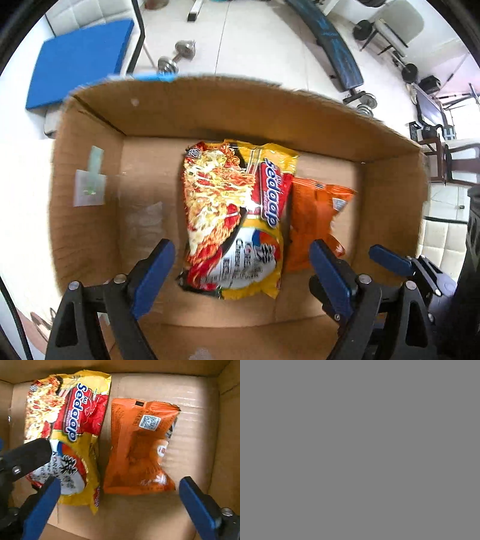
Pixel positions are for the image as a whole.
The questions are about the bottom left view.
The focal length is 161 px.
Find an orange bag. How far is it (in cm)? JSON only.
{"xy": [139, 446], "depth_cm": 14.8}
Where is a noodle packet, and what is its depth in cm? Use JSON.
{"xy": [70, 425], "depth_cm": 16.3}
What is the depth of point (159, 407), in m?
0.143
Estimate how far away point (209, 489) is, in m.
0.149
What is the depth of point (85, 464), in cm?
16.7
